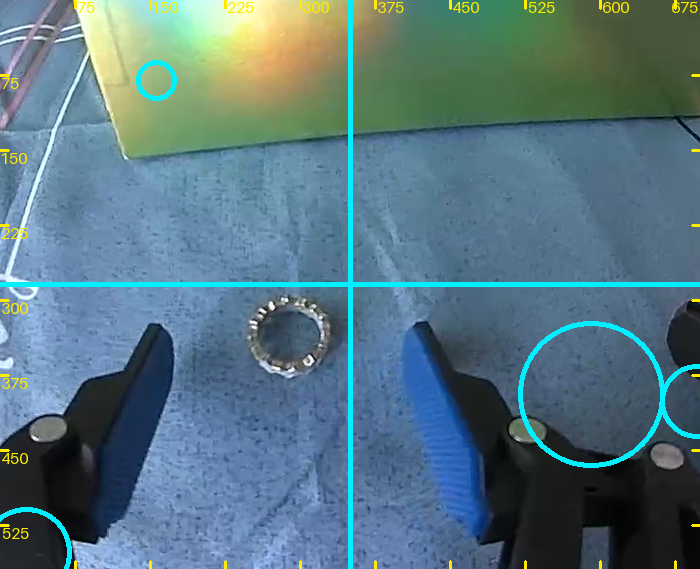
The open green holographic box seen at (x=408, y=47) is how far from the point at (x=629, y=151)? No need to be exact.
approx. 4 in
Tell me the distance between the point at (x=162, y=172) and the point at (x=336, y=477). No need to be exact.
approx. 5 in
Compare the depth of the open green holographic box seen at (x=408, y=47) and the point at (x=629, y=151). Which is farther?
the point at (x=629, y=151)
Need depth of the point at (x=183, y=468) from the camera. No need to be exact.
approx. 4 in
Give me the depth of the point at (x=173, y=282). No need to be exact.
approx. 6 in
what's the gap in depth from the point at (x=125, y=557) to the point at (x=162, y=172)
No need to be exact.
approx. 3 in
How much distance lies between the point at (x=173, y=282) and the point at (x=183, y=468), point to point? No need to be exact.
approx. 2 in
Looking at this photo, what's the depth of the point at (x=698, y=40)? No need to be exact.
approx. 6 in
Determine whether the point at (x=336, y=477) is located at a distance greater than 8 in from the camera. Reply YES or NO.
NO
